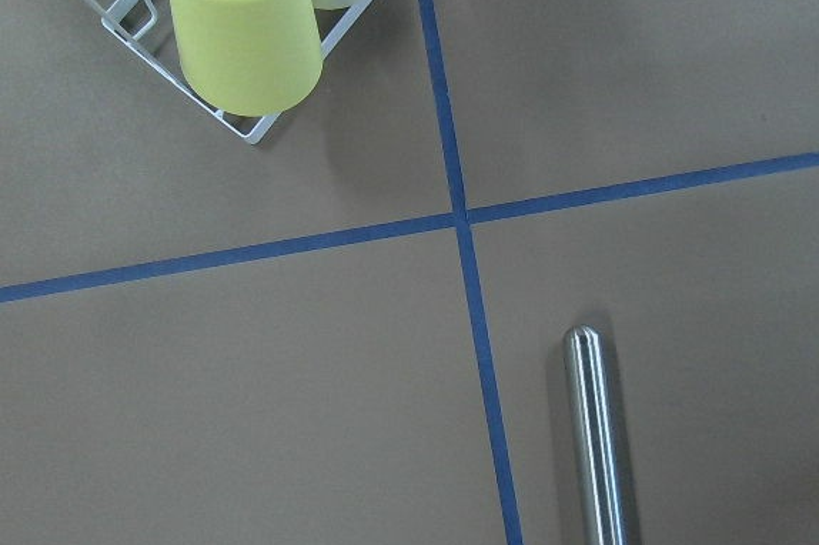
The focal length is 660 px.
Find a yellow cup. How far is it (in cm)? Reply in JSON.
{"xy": [246, 23], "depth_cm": 29.8}
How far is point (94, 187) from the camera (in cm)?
44.1
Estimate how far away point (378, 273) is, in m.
0.431
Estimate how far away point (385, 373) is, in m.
0.426
